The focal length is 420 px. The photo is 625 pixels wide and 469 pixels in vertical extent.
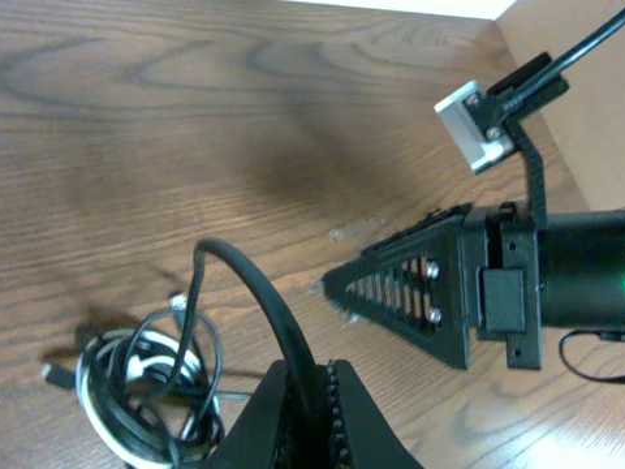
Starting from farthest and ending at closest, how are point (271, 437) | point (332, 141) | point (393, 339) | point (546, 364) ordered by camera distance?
1. point (546, 364)
2. point (332, 141)
3. point (393, 339)
4. point (271, 437)

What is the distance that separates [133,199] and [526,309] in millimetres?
312

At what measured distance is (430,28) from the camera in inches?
26.68

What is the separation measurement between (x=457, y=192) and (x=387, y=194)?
127 millimetres

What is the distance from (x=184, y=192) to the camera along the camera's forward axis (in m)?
0.386

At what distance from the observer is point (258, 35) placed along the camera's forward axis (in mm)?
491

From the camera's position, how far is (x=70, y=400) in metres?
0.296

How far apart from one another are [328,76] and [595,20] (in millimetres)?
473

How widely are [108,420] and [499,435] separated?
416mm

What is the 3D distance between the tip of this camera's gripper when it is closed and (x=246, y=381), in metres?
0.286

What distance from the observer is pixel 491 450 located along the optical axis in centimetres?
46.8

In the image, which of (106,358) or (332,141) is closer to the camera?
(106,358)

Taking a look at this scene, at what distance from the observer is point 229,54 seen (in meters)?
0.462

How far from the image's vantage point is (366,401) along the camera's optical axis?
0.240 ft

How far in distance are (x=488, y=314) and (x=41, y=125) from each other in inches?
14.23

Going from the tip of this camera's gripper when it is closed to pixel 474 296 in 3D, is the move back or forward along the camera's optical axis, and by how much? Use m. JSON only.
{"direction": "forward", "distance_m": 0.084}

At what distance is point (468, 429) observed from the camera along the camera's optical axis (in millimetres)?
461

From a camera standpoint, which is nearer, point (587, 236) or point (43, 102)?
point (587, 236)

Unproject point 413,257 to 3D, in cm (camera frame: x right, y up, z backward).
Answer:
(4.6, -1.0, -19.3)

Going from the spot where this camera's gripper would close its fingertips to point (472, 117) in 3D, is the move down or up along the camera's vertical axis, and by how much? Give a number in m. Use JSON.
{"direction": "up", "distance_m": 0.088}

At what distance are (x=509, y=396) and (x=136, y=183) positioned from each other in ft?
1.576

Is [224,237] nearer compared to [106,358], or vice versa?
[106,358]

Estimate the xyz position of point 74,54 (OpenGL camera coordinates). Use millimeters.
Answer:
(-213, 162, -376)

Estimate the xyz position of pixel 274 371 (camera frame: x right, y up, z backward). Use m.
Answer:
(-0.008, -0.028, -0.086)

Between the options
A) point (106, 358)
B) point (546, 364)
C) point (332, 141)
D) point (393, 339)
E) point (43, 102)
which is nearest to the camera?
point (106, 358)

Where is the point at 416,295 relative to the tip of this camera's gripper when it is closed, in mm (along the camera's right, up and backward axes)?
(51, 5, -108)

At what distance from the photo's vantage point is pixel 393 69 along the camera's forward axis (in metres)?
0.595
